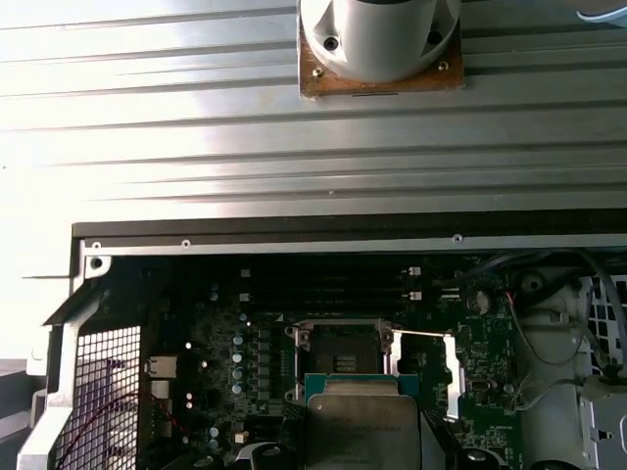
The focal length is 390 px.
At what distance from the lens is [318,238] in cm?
19.5

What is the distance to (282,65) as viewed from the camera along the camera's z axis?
39.4 centimetres

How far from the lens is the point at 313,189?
37.6cm

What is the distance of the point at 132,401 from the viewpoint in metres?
0.30

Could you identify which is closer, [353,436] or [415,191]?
[353,436]

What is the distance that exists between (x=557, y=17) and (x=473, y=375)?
352mm

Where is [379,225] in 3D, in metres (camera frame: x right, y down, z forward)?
(0.033, -0.007, 0.193)

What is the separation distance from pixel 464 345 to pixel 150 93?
39.3 cm

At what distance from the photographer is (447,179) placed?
1.202 ft

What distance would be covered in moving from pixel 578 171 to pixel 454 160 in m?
0.11

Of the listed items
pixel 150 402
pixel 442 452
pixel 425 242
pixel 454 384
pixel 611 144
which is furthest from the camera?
pixel 611 144

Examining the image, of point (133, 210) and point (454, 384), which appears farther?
point (133, 210)

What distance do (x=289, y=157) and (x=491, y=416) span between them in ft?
0.96

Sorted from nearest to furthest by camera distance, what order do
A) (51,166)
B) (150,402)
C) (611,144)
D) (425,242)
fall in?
1. (425,242)
2. (150,402)
3. (611,144)
4. (51,166)

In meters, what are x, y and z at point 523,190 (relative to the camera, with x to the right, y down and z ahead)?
(0.196, -0.046, 0.359)

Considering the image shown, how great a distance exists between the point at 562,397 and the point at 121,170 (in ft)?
1.52

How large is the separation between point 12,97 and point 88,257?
0.34m

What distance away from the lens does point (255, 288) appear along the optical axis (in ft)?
1.12

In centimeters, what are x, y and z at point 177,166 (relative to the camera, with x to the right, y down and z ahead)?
(-13.8, -7.4, 39.0)

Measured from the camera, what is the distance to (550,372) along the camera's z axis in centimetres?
33.1

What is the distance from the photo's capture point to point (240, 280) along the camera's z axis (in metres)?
0.34

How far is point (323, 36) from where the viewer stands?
1.174ft

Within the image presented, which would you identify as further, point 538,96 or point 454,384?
point 538,96
